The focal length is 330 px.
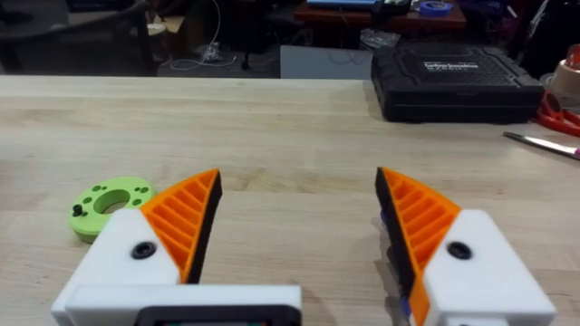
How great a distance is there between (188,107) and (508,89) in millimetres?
499

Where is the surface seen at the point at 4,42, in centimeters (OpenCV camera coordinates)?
(-80.1, -32.2, 91.4)

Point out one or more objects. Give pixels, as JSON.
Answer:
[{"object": "lime-green ring", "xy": [109, 201]}]

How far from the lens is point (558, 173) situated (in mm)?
418

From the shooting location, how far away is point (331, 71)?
4.946 ft

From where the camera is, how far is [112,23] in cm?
109.2

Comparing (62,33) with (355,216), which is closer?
(355,216)

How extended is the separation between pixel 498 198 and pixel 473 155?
81mm

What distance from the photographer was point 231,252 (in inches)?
13.30

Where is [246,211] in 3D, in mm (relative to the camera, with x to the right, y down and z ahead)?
(-54, 61, 380)

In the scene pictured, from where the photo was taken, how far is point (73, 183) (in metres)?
0.421

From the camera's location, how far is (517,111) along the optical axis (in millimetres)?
493

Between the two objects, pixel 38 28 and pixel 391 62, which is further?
pixel 38 28

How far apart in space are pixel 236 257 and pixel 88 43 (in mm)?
1062

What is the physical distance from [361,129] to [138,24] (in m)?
1.016

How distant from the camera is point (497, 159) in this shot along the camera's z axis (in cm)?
44.2

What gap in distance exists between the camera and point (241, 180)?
0.421 meters

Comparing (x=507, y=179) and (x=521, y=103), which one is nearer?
(x=507, y=179)
